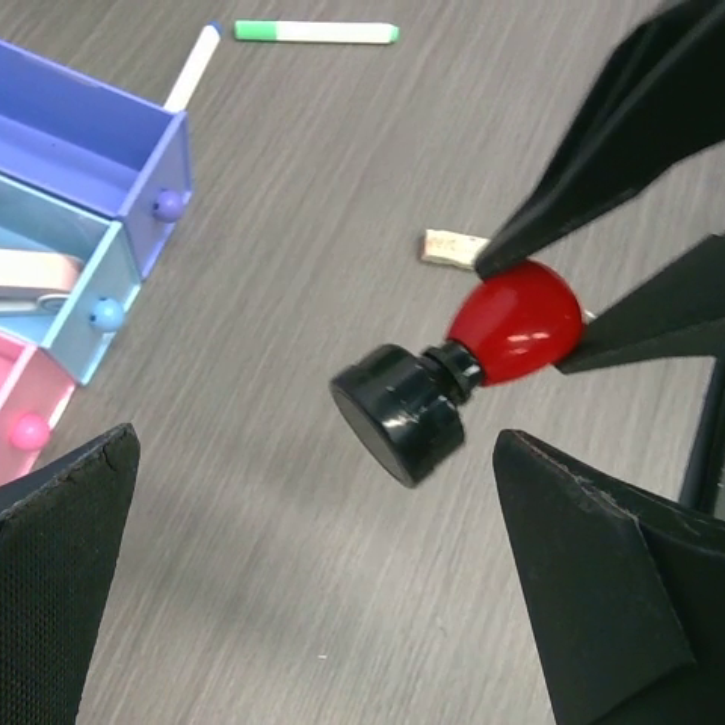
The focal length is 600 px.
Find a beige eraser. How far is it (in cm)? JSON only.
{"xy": [456, 246], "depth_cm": 40.0}
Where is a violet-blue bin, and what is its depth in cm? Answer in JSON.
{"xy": [17, 121], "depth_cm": 38.4}
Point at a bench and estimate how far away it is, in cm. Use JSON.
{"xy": [304, 183], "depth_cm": 41.0}
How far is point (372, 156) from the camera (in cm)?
42.5
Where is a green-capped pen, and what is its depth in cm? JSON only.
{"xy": [314, 30], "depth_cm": 43.7}
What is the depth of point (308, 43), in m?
0.444
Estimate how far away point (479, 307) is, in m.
0.181
